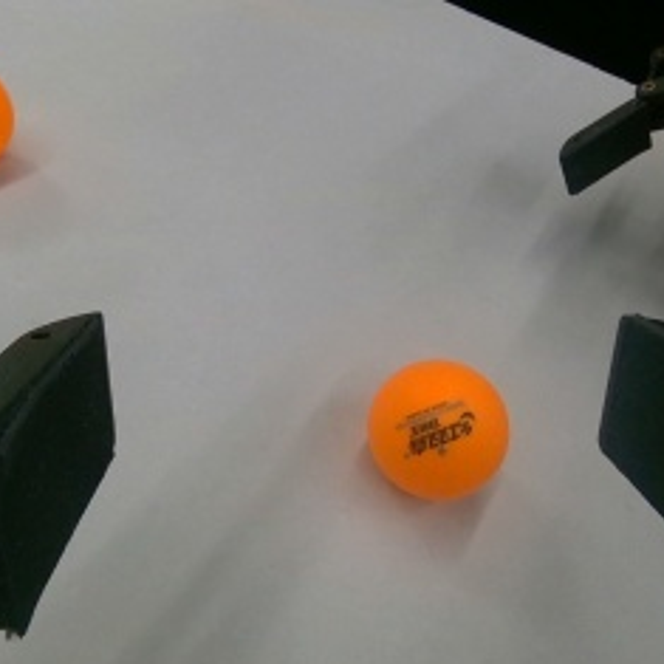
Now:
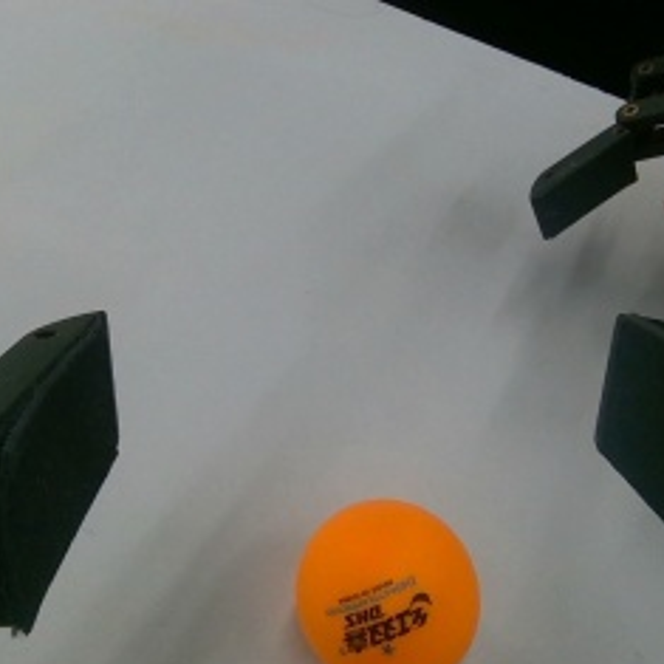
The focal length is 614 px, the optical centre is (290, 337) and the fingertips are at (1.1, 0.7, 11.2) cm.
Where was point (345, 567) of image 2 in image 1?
[409, 399]
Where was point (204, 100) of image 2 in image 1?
[278, 71]
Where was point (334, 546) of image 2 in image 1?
[401, 384]
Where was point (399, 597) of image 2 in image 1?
[452, 414]
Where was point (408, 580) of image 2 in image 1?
[458, 403]
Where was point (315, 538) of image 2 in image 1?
[380, 389]
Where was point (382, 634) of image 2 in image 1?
[438, 439]
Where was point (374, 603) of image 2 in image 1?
[433, 417]
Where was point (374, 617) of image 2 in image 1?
[433, 427]
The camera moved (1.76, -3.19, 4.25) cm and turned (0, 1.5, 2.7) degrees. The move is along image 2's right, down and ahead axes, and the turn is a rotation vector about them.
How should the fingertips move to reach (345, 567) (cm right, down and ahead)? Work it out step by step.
Match in image 1: (409, 399)
Lens distortion: small
Corrected for the turn = (409, 399) rotated by (0, -1.5, -2.7) degrees = (395, 393)
Shift in y = 393 − 567 = -174 px
Pixels from centre = 393 − 337 = 56 px
Depth = (focal length × move down − pixels from centre × move ahead) / shift = (614 × (-3.19) − 56 × 4.25) / (-174) = (-1958.66 − 238) / (-174) = -2196.66 / (-174) = 12.6 cm
Right of the camera = (x − centre x) × depth / focal length = (345 − 290) × 12.6 / 614 = 1.1 cm
Down from the camera = (y − centre y) × depth / focal length = (567 − 337) × 12.6 / 614 = 4.7 cm
Offset = (right, down, depth) − fingertips = (1.1, 4.7, 12.6) − (1.1, 0.7, 11.2) = (0.0, 4.0, 1.4) cm
If I closed now, would that point be between the fingertips? no
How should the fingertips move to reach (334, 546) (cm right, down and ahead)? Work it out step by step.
Match in image 1: (401, 384)
Lens distortion: small
Corrected for the turn = (401, 384) rotated by (0, -1.5, -2.7) degrees = (387, 379)
Shift in y = 379 − 546 = -167 px
Pixels from centre = 379 − 337 = 42 px
Depth = (focal length × move down − pixels from centre × move ahead) / shift = (614 × (-3.19) − 42 × 4.25) / (-167) = (-1958.66 − 178.5) / (-167) = -2137.16 / (-167) = 12.8 cm
Right of the camera = (x − centre x) × depth / focal length = (334 − 290) × 12.8 / 614 = 0.9 cm
Down from the camera = (y − centre y) × depth / focal length = (546 − 337) × 12.8 / 614 = 4.4 cm
Offset = (right, down, depth) − fingertips = (0.9, 4.4, 12.8) − (1.1, 0.7, 11.2) = (-0.2, 3.7, 1.6) cm
If I closed now, would that point be between the fingertips? no
